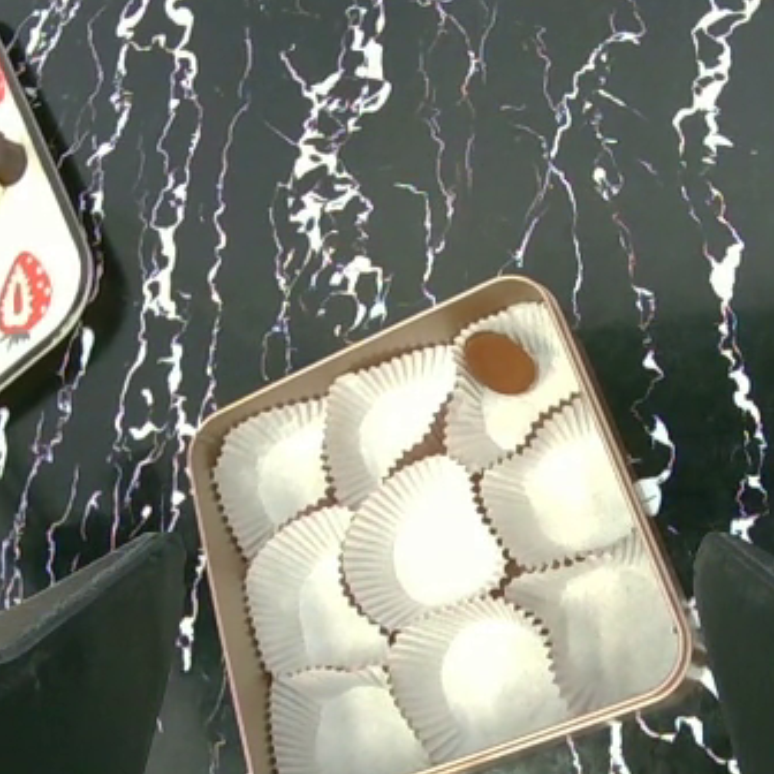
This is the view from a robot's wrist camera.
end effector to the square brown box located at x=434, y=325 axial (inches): 8.8
